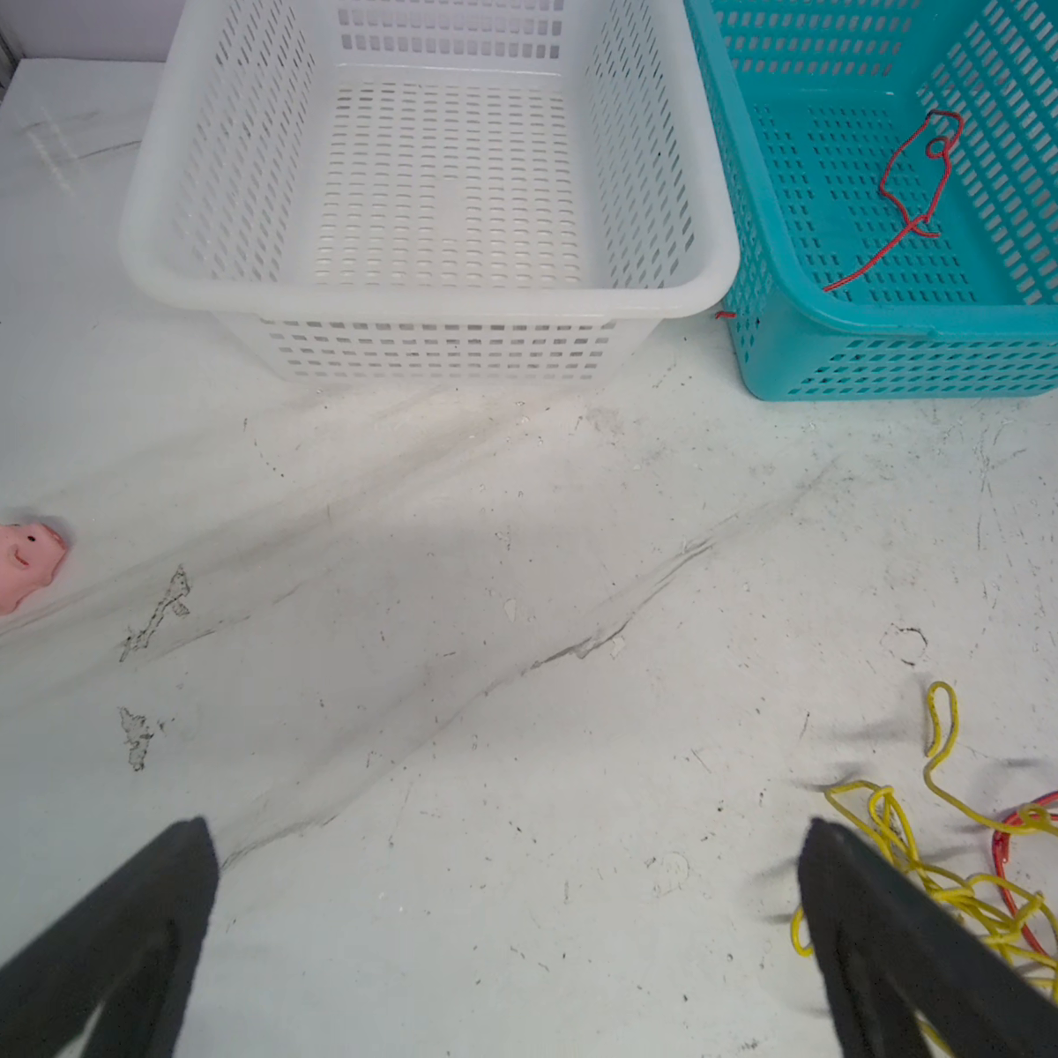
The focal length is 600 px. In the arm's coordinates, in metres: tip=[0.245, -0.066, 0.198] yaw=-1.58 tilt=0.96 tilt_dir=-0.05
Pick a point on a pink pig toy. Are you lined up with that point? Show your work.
Pink pig toy: at (12, 560)
Spot straight below the gripper: (484, 865)
Error right in the image ≈ -0.216 m
Error up in the image ≈ 0.116 m
Image right, in the arm's axes = (cos(yaw), sin(yaw)) = (cos(-1.58), sin(-1.58)) = (-0.009, -1.000)
Image up, in the arm's axes = (-sin(yaw), cos(yaw)) = (1.000, -0.009)
Move = error right × image right + error up × image up = -0.216 × (-0.009, -1.000) + 0.116 × (1.000, -0.009) = (0.118, 0.215) m
Goal = tip + move = (0.245, -0.066) + (0.118, 0.215) = (0.363, 0.149) m
Distance to move = √(0.118² + 0.215²) = 0.245 m
Lined up (within 0.02 m)? 0.245 ≥ 0.02, so no
